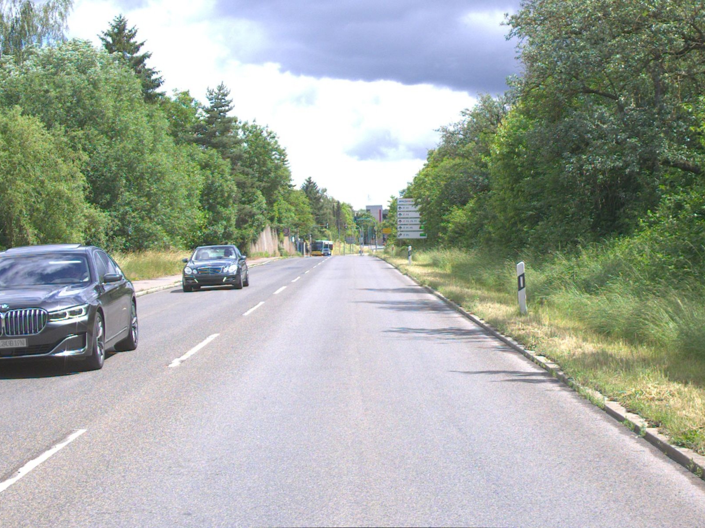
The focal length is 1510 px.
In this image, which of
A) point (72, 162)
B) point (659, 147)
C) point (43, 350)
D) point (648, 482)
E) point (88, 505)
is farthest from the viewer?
point (72, 162)

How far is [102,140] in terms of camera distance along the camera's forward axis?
69350 mm

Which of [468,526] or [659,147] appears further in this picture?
[659,147]

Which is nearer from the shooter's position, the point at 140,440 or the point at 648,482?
the point at 648,482

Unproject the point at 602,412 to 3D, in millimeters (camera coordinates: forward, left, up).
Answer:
(13338, -2210, -1307)

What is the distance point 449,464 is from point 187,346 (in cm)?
1165

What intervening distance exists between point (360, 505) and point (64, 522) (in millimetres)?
1677

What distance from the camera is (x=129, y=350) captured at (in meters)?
21.2

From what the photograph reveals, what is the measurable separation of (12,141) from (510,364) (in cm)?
3869

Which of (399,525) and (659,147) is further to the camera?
(659,147)

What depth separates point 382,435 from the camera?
11765mm

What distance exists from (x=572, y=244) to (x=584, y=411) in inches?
1353

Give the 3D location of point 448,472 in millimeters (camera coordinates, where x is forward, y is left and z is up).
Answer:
(9943, -630, -1364)

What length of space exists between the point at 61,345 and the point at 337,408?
17.0ft

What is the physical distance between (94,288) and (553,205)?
1260 inches

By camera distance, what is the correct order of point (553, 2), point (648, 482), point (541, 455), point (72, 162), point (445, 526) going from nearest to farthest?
point (445, 526)
point (648, 482)
point (541, 455)
point (553, 2)
point (72, 162)

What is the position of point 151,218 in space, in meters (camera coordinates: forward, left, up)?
(70.77, 9.40, 2.14)

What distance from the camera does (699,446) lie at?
10334 mm

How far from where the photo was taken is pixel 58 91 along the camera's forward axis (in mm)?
71571

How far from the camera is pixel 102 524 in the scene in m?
8.11

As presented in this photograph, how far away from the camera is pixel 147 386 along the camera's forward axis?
15.8 meters

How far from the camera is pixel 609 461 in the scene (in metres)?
10.5

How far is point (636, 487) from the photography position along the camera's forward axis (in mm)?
9370
